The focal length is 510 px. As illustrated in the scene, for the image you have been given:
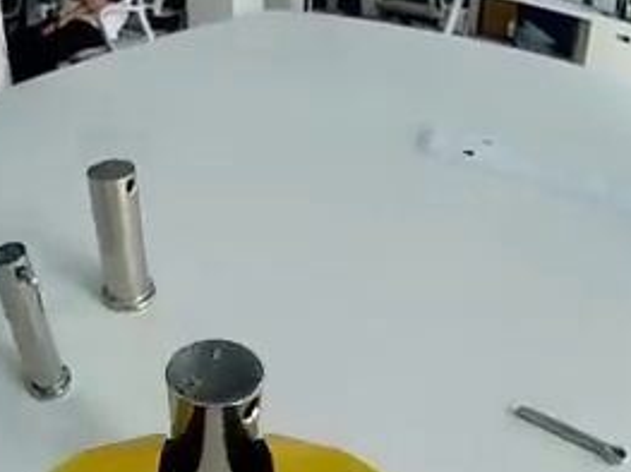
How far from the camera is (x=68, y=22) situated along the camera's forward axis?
1946 mm

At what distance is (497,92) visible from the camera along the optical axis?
568mm

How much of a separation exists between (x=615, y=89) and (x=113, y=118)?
2.429 ft

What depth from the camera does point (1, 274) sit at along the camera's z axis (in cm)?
13.2

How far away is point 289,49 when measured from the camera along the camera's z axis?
670 millimetres

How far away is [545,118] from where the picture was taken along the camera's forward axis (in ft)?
1.65

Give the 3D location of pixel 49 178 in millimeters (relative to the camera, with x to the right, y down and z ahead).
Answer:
(-176, -39, 305)

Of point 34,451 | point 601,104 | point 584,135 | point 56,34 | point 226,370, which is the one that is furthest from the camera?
point 56,34

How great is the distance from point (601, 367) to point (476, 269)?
8.6 centimetres

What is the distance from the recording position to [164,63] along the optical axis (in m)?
0.57

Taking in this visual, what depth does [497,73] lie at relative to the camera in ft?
2.15

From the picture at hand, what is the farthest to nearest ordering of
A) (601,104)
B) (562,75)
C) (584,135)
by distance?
(562,75), (601,104), (584,135)

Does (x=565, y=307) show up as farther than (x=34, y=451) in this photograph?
Yes

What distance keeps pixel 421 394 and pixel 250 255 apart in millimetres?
112

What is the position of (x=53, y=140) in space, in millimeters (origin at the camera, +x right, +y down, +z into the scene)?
(-206, -77, 362)

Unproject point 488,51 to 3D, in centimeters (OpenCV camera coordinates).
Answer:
(30.6, -30.0, 79.0)

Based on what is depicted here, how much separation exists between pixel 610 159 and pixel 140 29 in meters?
2.35

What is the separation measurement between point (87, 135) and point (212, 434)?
0.34m

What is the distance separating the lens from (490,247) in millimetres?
280

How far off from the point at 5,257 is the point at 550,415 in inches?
8.15

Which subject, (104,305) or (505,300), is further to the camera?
(505,300)

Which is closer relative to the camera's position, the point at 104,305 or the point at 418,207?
the point at 104,305

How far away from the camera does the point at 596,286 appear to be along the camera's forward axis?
10.10 inches
